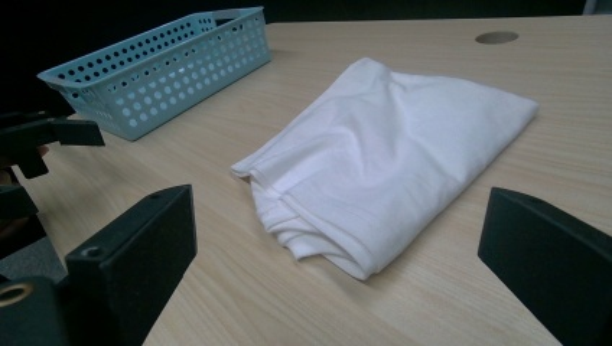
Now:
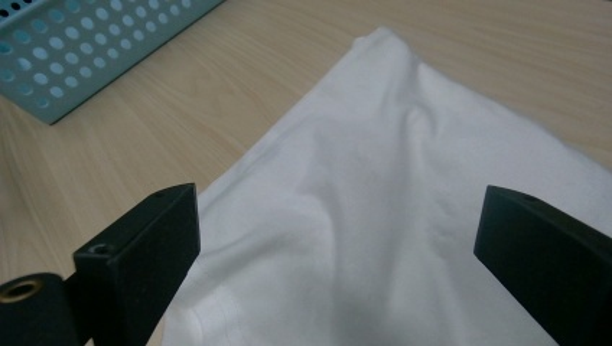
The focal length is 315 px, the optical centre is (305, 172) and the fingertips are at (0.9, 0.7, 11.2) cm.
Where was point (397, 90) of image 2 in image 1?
[380, 79]
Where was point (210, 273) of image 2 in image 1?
[281, 163]
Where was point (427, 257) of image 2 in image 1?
[413, 137]
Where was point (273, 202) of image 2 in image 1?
[315, 132]
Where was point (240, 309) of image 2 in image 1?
[303, 177]
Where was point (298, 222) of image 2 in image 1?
[333, 135]
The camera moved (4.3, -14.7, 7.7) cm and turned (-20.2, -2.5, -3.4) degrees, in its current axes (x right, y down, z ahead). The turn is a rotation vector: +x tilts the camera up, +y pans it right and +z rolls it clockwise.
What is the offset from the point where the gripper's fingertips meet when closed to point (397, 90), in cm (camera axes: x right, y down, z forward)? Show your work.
Same point in image 1: (380, 79)
Lens distortion: small
Without the rotation = (380, 79) rotated by (20.2, 2.5, 3.4) degrees = (421, -58)
Shift in y = -58 − 90 = -148 px
Pixels from centre = -58 − 172 = -230 px
Depth = (focal length × move down − pixels from centre × move ahead) ÷ shift = (315 × (-14.7) − (-230) × 7.7) ÷ (-148) = (-4630.5 − (-1771)) ÷ (-148) = -2859.5 ÷ (-148) = 19.3 cm
Right of the camera = (x − centre x) × depth ÷ focal length = (397 − 305) × 19.3 ÷ 315 = 5.6 cm
Down from the camera = (y − centre y) × depth ÷ focal length = (90 − 172) × 19.3 ÷ 315 = -5.0 cm
Offset = (right, down, depth) − fingertips = (5.6, -5.0, 19.3) − (0.9, 0.7, 11.2) = (4.7, -5.7, 8.1) cm
Is that point where the fingertips would close? no
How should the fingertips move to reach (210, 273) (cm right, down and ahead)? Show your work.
Same point in image 1: (281, 163)
Lens distortion: small
Without the rotation = (281, 163) rotated by (20.2, 2.5, 3.4) degrees = (298, 45)
Shift in y = 45 − 273 = -228 px
Pixels from centre = 45 − 172 = -127 px
Depth = (focal length × move down − pixels from centre × move ahead) ÷ shift = (315 × (-14.7) − (-127) × 7.7) ÷ (-228) = (-4630.5 − (-977.9)) ÷ (-228) = -3652.6 ÷ (-228) = 16.0 cm
Right of the camera = (x − centre x) × depth ÷ focal length = (210 − 305) × 16.0 ÷ 315 = -4.8 cm
Down from the camera = (y − centre y) × depth ÷ focal length = (273 − 172) × 16.0 ÷ 315 = 5.1 cm
Offset = (right, down, depth) − fingertips = (-4.8, 5.1, 16.0) − (0.9, 0.7, 11.2) = (-5.7, 4.4, 4.8) cm
Is that point where the fingertips would close? no
